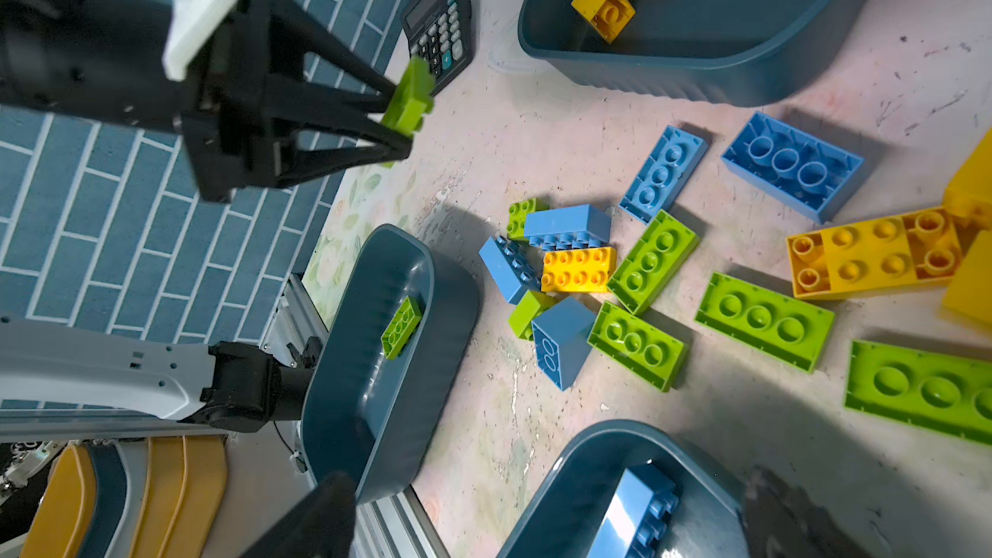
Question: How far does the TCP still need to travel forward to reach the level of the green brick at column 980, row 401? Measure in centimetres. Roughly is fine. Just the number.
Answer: 6

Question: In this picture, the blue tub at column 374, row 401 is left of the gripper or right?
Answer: left

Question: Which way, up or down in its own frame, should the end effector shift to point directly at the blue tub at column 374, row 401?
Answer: down

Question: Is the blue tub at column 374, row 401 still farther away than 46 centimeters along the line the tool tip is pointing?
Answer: No

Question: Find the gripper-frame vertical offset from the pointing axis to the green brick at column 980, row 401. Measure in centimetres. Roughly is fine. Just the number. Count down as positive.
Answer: 3

